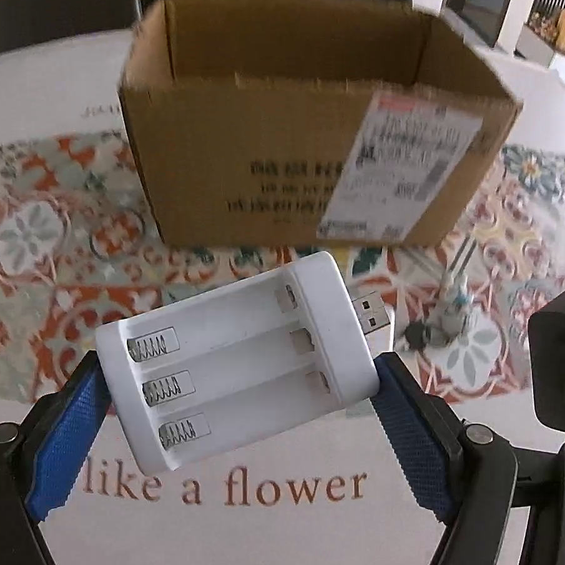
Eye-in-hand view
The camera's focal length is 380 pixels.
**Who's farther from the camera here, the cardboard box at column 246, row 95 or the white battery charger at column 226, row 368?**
The cardboard box.

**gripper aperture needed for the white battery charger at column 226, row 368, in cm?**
4.7 cm.

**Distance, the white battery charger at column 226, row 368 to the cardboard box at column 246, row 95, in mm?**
139 mm.

